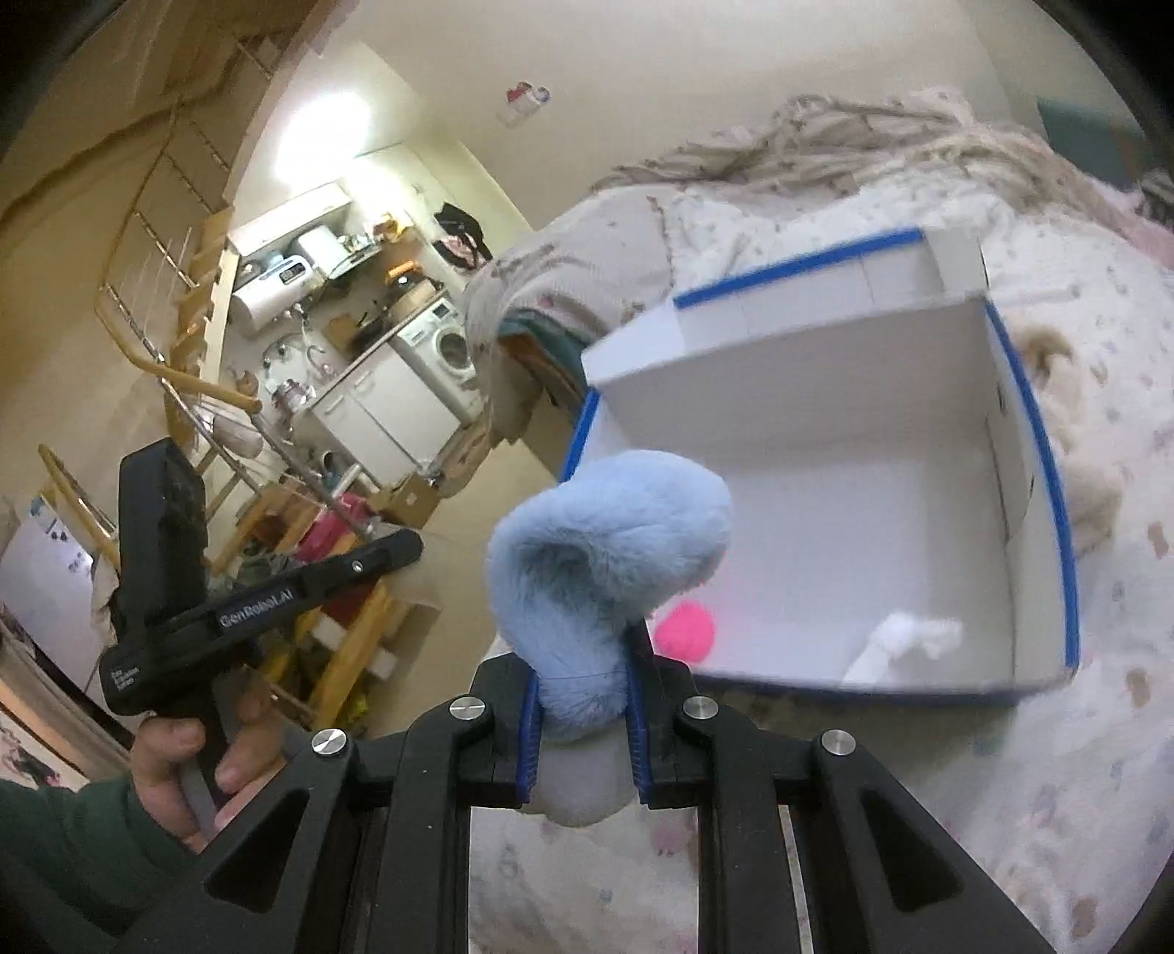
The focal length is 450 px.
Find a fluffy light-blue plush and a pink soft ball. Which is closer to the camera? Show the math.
Fluffy light-blue plush: pixel (637, 528), depth ≈ 8.8 cm
Pink soft ball: pixel (682, 637), depth ≈ 31.5 cm
Comparison: 8.8 < 31.5
Closer: fluffy light-blue plush
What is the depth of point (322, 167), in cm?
217.5
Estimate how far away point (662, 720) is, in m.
0.08
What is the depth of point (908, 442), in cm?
29.1
